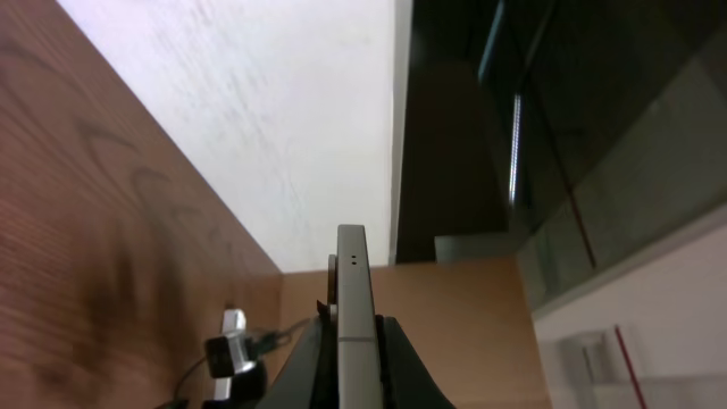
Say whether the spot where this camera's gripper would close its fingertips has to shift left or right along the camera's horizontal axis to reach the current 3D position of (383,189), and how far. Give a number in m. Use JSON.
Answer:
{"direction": "right", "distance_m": 0.037}

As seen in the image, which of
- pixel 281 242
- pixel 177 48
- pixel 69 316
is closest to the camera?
pixel 69 316

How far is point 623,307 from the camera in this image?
1.911 metres

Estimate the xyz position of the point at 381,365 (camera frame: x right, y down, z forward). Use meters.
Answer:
(0.003, 0.032, 0.074)

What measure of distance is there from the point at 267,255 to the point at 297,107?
643 millimetres

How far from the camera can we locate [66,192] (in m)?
0.379

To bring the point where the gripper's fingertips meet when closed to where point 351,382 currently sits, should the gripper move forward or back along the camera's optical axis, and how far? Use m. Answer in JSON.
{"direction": "back", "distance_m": 0.029}

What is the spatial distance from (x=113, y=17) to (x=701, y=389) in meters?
2.636

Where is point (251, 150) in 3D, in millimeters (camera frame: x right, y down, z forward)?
(-198, -94, 637)

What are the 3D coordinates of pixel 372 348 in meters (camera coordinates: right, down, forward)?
(0.001, 0.029, 0.073)

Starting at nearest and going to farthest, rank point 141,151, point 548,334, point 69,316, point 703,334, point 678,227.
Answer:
point 69,316 → point 141,151 → point 678,227 → point 703,334 → point 548,334

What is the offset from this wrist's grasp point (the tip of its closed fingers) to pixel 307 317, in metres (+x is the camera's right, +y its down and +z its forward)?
(-0.188, 0.326, 1.080)

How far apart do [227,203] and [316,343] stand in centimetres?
78.2

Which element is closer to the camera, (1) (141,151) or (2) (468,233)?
(1) (141,151)

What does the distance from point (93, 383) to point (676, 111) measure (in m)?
1.713

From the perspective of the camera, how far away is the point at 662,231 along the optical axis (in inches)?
52.48

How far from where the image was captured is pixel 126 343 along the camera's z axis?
0.456 meters

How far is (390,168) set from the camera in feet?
2.346

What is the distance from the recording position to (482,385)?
39.54 inches

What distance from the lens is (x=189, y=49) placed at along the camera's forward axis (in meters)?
0.449

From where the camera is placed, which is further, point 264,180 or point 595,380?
point 595,380

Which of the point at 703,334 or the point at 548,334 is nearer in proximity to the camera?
the point at 703,334

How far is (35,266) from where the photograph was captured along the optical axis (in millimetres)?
341

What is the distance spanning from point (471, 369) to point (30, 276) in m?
0.999

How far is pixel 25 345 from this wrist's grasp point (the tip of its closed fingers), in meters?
0.392

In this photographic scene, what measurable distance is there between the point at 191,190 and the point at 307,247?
0.456 m

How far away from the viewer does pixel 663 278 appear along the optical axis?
60.35 inches
